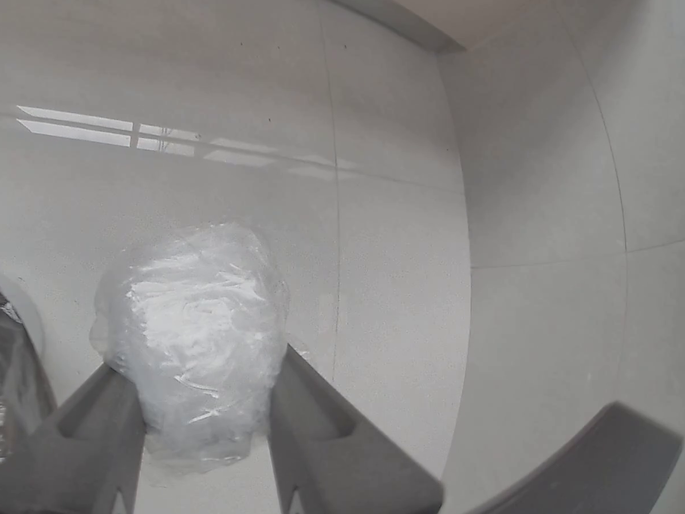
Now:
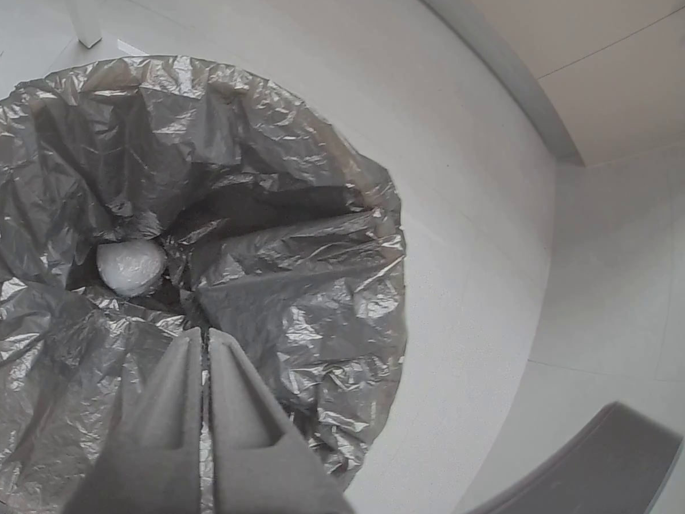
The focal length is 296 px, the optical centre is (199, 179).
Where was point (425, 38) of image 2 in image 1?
out of view
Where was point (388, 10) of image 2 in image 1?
out of view
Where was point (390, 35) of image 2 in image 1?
[170, 13]
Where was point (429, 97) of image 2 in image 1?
[230, 58]
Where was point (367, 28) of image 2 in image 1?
[139, 18]
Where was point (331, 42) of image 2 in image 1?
[95, 53]
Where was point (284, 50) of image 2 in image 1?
[44, 85]
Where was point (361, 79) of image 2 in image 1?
[136, 77]
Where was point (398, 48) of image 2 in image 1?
[182, 23]
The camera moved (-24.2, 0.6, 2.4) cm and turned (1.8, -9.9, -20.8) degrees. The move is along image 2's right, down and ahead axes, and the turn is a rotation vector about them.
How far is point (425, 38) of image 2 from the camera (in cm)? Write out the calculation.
Match in image 1: out of view, so can't triangulate
Depth: about 53.3 cm
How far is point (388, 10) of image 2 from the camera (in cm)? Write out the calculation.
Match in image 1: out of view, so can't triangulate
Depth: about 52.0 cm
